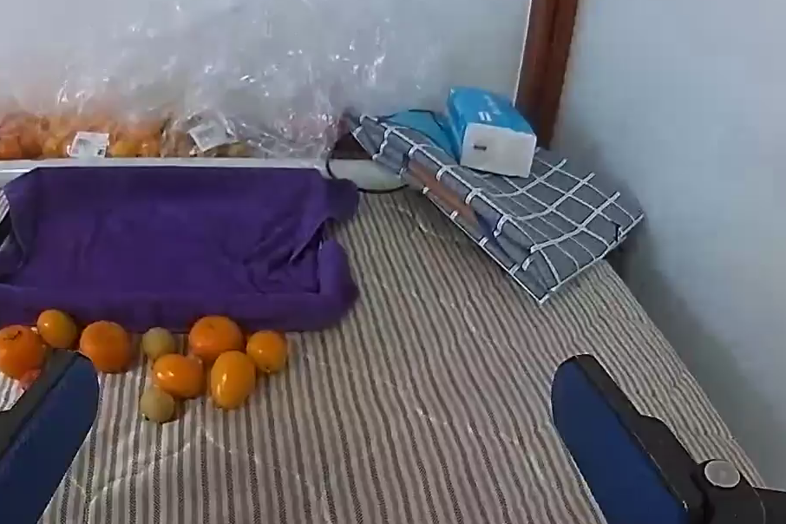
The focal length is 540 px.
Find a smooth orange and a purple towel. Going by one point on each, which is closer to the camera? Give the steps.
Smooth orange: pixel (211, 334), depth ≈ 38.5 cm
Purple towel: pixel (139, 248), depth ≈ 49.6 cm
Comparison: 38.5 < 49.6
Answer: smooth orange
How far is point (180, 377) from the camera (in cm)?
35.5
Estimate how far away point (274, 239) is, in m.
0.517
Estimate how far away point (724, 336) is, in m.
0.441
